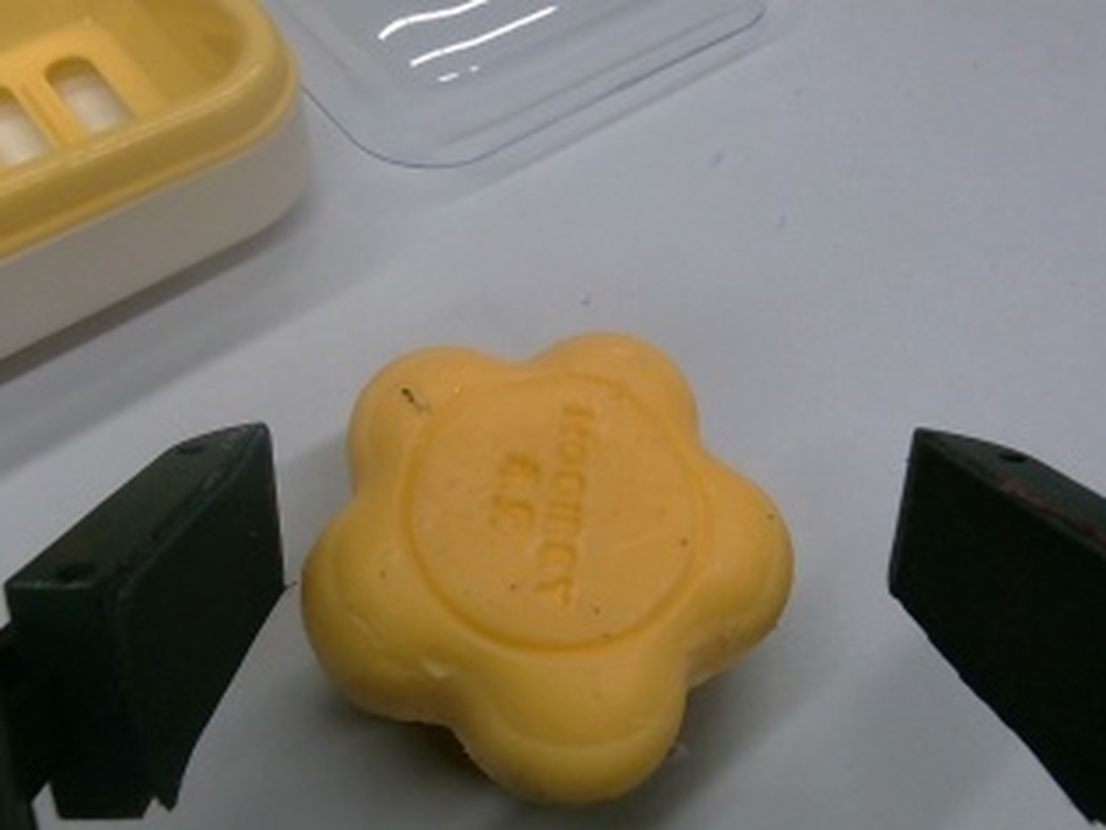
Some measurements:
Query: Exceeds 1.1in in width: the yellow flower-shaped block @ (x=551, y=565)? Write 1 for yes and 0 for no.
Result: 1
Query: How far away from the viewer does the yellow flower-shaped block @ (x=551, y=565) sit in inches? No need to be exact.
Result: 4
